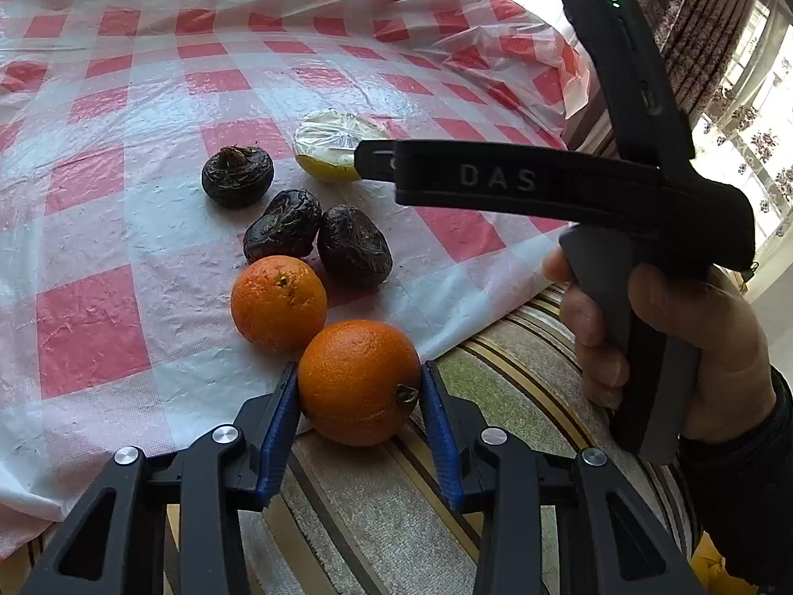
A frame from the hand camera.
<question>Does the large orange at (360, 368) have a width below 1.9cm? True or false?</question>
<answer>False.</answer>
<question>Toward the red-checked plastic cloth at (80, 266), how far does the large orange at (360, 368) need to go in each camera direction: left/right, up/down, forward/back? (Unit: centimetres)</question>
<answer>13.8 to the left, 3.6 up and 2.1 forward</answer>
